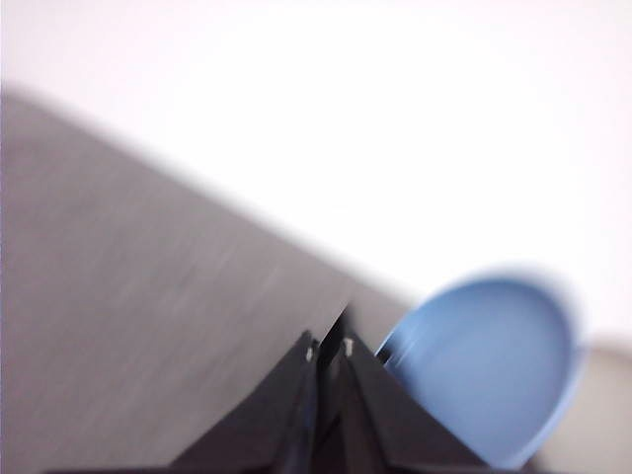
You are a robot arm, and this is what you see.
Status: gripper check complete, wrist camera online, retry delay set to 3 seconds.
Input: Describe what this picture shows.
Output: A blurry, tilted view shows a dark gripper beside a rounded blue dish-like object, with a grey surface and a bright white area behind them.
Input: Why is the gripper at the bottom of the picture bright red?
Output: The gripper isn't bright red; it is black or dark grey.
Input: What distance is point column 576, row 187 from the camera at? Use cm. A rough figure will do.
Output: 64
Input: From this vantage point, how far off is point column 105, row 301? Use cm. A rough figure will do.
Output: 34
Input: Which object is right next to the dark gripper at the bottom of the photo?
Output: A round blue object
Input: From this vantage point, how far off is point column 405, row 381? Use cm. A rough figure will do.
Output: 39
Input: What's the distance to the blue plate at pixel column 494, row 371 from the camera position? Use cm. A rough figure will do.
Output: 36
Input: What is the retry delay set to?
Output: The retry delay is set to 3 seconds.
